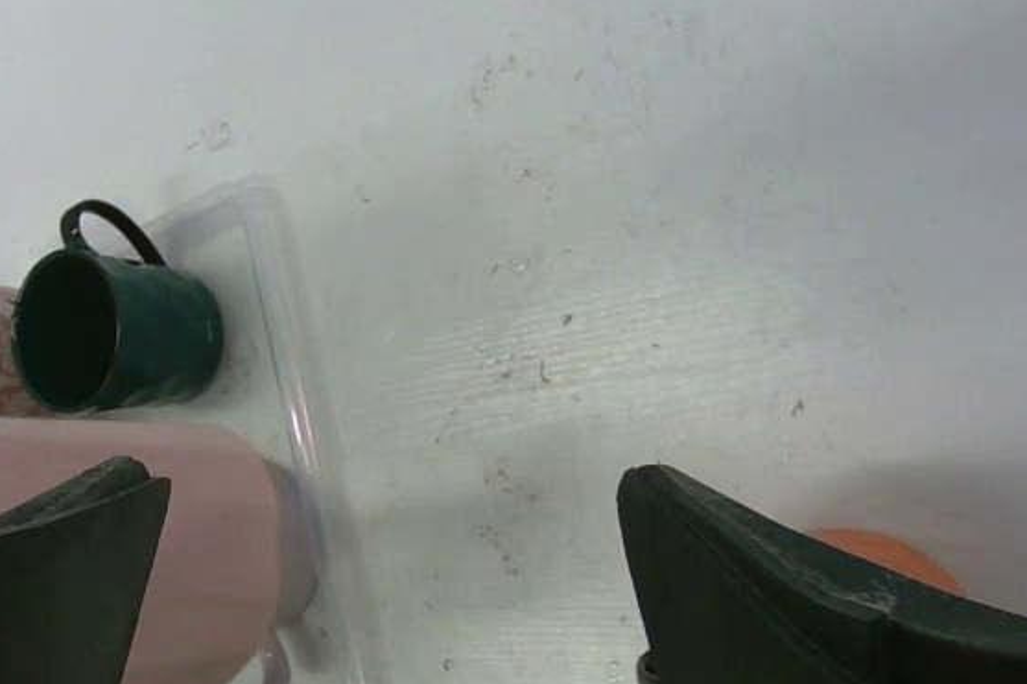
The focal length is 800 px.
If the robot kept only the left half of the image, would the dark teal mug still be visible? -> Yes
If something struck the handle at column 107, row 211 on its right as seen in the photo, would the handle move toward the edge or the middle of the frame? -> The edge
